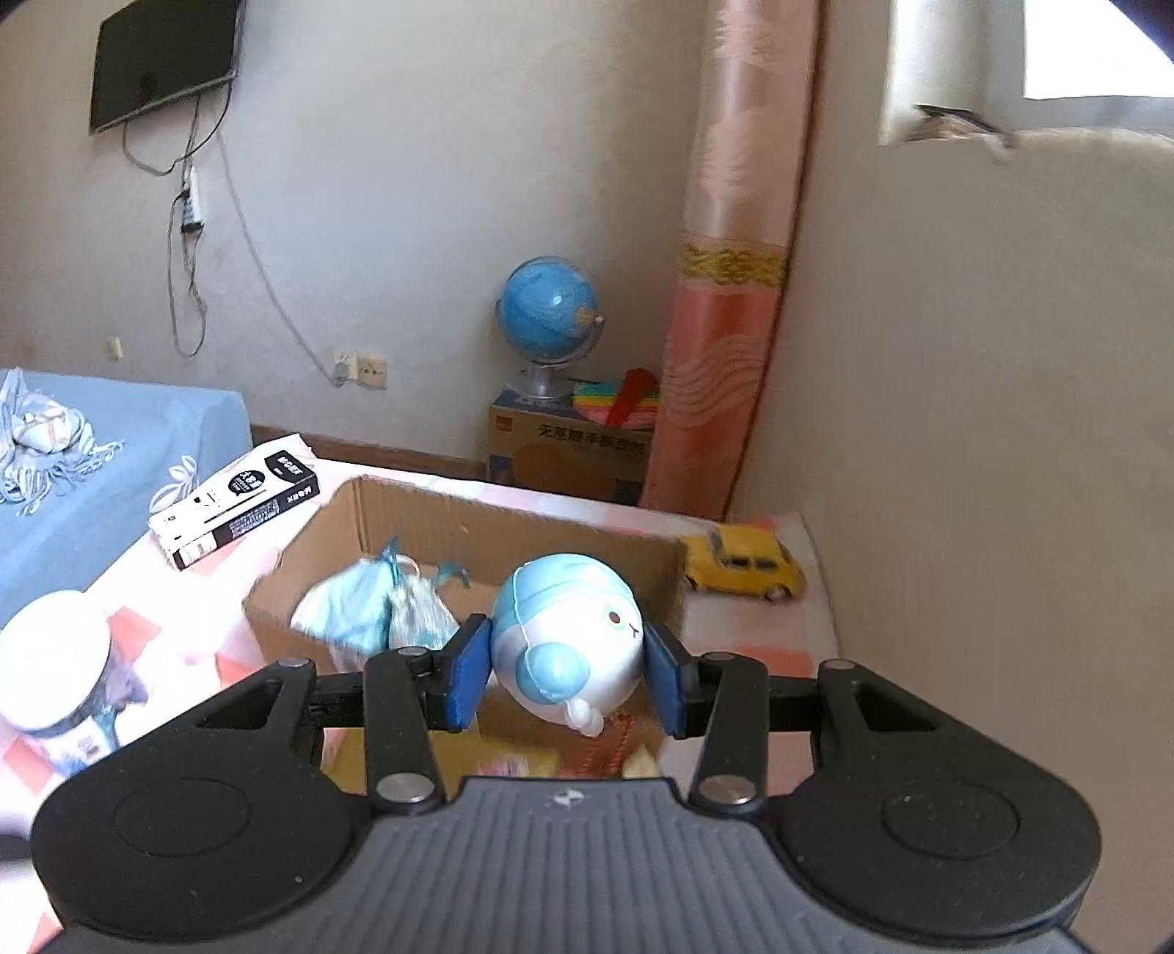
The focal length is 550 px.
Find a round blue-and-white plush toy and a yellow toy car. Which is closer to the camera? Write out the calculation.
Round blue-and-white plush toy: at (569, 627), depth ≈ 12.4 cm
Yellow toy car: at (748, 561), depth ≈ 38.3 cm
Depths: 12.4 < 38.3
Closer: round blue-and-white plush toy
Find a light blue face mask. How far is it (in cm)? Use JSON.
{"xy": [373, 607], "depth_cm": 29.9}
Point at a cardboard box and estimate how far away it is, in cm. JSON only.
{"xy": [266, 481], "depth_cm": 43.1}
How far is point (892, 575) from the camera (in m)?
0.304
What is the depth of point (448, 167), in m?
1.026
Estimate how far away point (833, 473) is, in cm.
44.6
